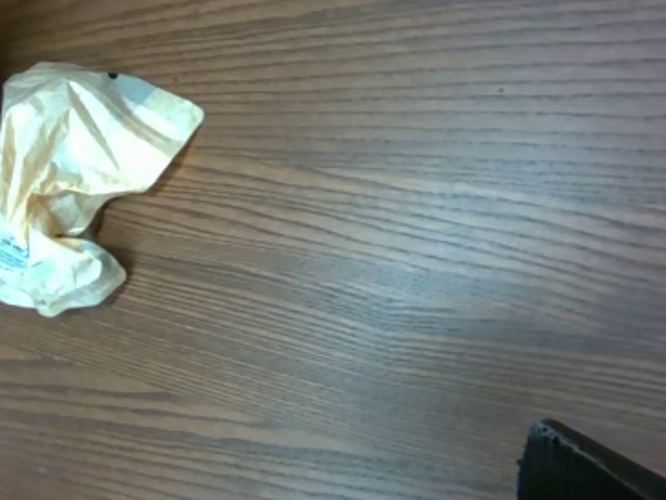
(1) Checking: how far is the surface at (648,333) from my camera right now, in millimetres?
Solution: Approximately 336 millimetres.
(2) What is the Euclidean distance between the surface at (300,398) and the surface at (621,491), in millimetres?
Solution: Approximately 306 millimetres.
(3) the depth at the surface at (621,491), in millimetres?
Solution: Approximately 79 millimetres.
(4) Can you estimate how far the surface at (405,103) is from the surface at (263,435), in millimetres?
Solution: Approximately 224 millimetres.
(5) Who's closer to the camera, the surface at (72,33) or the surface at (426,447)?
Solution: The surface at (426,447).
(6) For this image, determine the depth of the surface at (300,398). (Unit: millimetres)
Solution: Approximately 373 millimetres.
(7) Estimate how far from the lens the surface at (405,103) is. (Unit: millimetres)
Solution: Approximately 368 millimetres.
